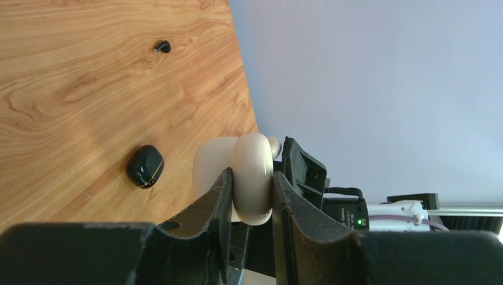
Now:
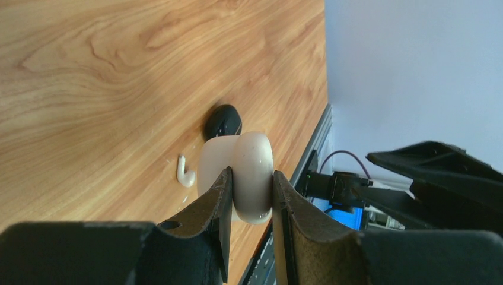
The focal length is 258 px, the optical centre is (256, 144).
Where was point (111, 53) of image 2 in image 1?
[29, 106]
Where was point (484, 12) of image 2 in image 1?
[361, 60]
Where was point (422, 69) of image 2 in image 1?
[330, 105]
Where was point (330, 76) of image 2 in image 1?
[259, 119]
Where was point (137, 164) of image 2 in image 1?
[57, 200]
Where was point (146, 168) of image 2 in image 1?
[67, 204]
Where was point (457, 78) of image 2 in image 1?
[357, 109]
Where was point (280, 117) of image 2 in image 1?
hidden
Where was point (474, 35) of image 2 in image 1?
[359, 76]
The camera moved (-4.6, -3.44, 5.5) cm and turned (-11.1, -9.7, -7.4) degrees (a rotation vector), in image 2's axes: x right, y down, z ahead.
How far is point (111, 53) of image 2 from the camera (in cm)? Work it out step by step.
Same point in image 1: (29, 106)
Lens distortion: small
With the camera's turn undone = (29, 106) rotated by (11.1, 9.7, 7.4) degrees = (96, 36)
Shift in y = 36 - 53 = -17 px
Pixels from centre = 36 - 144 = -108 px
Depth = (focal length * move down - pixels from centre * move ahead) / shift = (258 * (-3.44) - (-108) * 5.5) / (-17) = (-887.52 - (-594)) / (-17) = -293.52 / (-17) = 17.3 cm
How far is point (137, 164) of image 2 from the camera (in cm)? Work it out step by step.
Same point in image 1: (57, 200)
Lens distortion: small
With the camera's turn undone = (57, 200) rotated by (11.1, 9.7, 7.4) degrees = (119, 126)
Shift in y = 126 - 164 = -38 px
Pixels from centre = 126 - 144 = -18 px
Depth = (focal length * move down - pixels from centre * move ahead) / shift = (258 * (-3.44) - (-18) * 5.5) / (-38) = (-887.52 - (-99)) / (-38) = -788.52 / (-38) = 20.8 cm
